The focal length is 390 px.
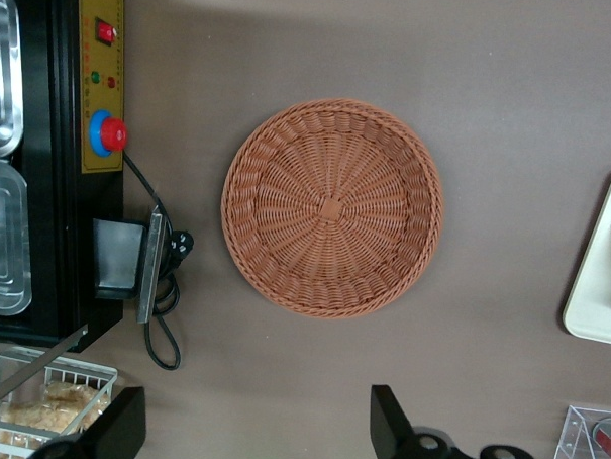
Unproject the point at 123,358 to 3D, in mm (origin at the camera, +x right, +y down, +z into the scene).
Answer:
(-292, 207, 630)

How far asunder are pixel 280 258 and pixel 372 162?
0.188 metres

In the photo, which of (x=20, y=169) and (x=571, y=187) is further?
(x=571, y=187)

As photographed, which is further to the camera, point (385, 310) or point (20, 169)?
point (385, 310)

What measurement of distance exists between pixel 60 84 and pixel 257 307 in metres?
0.378

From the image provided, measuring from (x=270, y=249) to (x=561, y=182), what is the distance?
42.4 cm

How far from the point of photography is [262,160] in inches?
21.09

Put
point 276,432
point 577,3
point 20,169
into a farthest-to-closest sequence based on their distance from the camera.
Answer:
point 276,432, point 577,3, point 20,169

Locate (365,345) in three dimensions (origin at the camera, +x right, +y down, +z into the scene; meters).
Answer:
(0.093, 0.180, 0.604)

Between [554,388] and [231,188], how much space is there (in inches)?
22.94

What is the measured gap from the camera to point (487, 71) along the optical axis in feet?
1.722

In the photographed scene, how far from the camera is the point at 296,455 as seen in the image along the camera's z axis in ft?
2.119

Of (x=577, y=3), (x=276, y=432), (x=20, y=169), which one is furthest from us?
(x=276, y=432)

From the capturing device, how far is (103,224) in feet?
1.680

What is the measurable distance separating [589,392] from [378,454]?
65.4cm

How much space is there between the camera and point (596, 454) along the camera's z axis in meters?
0.619

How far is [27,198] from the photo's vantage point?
0.449 meters

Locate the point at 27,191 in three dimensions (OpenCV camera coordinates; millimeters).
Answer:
(-314, -43, 447)

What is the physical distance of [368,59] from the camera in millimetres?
530

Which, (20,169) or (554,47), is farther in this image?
(554,47)

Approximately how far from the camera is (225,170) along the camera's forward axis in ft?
1.856

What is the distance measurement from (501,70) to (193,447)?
29.45 inches

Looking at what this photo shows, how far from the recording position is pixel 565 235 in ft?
1.836
